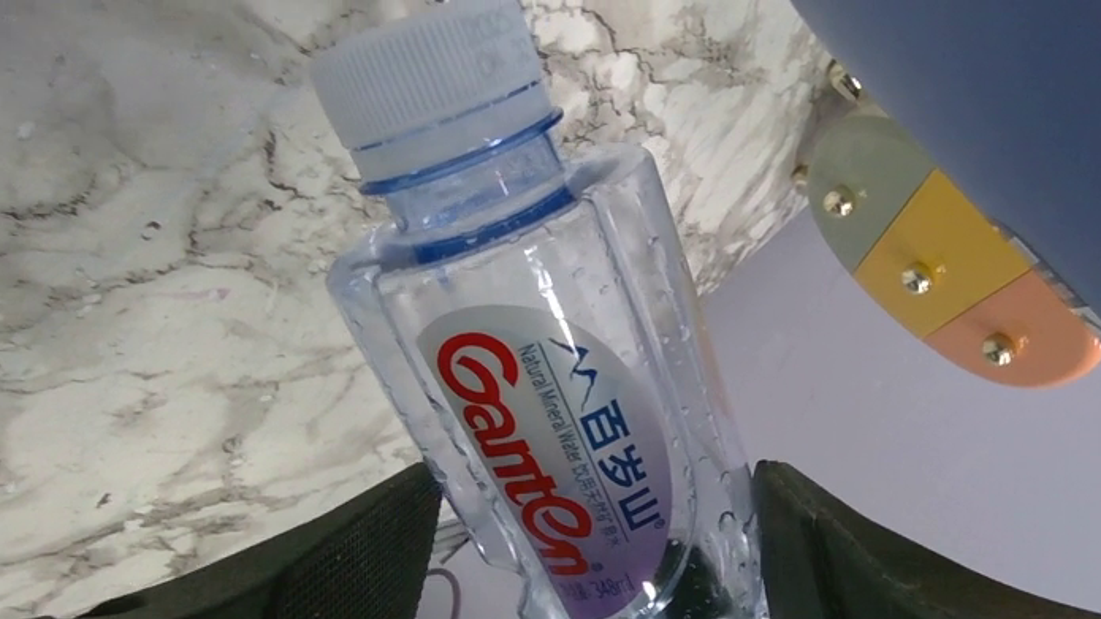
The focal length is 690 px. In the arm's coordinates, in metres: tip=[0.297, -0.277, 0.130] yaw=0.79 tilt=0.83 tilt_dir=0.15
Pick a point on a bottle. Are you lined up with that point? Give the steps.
Bottle: pixel (515, 293)
Spot straight below the gripper: (272, 106)
Offset right in the image ≈ 0.005 m
Offset up in the image ≈ 0.064 m (measured in the arm's xy plane; from this camera angle, the point appears below the landing spot)
Image right, in the arm's axes = (cos(yaw), sin(yaw)) = (cos(0.79), sin(0.79)) = (0.704, 0.710)
Image up, in the arm's axes = (-sin(yaw), cos(yaw)) = (-0.710, 0.704)
Move = offset right · image right + offset up · image up = 0.005 · (0.704, 0.710) + 0.064 · (-0.710, 0.704) = (-0.042, 0.049) m
Target = tip + move = (0.297, -0.277) + (-0.042, 0.049) = (0.255, -0.228) m
Distance to move = √((-0.042)² + 0.049²) = 0.065 m
Lined up (within 0.02 m)? 0.065 ≥ 0.02, so no
